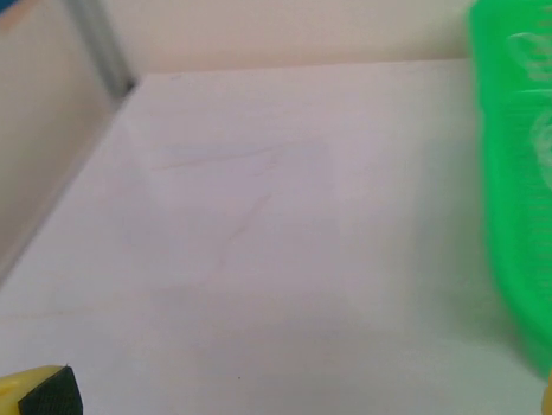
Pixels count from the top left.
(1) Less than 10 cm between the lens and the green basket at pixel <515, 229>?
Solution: No.
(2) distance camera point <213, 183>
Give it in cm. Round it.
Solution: Point <213, 183> sits about 44 cm away.
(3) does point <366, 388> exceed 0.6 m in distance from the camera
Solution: No.
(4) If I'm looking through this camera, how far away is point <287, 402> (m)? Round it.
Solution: Somewhere near 0.28 m.
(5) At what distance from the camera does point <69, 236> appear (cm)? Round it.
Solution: 42 cm, roughly.
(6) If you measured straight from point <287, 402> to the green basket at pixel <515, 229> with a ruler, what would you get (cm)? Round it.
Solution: Looks like 17 cm.
